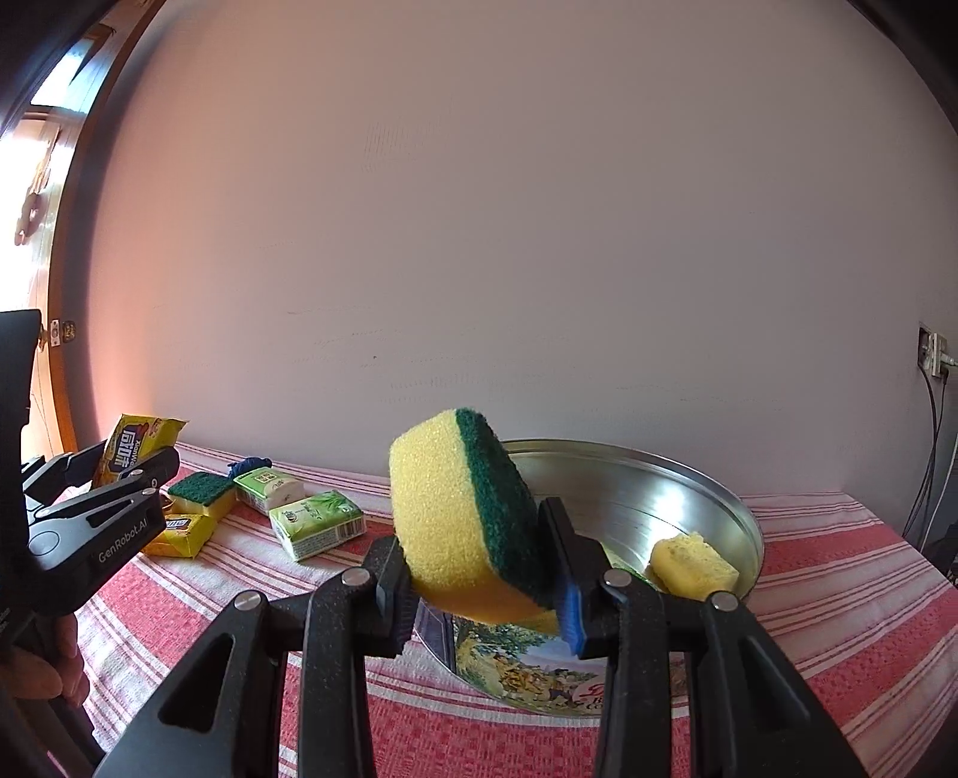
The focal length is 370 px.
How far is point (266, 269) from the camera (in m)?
0.431
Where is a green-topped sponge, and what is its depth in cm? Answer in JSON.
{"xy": [464, 508], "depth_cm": 9.1}
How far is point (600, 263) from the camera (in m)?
0.403
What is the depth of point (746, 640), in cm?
5.0
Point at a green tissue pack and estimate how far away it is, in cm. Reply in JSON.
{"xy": [311, 525], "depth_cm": 27.7}
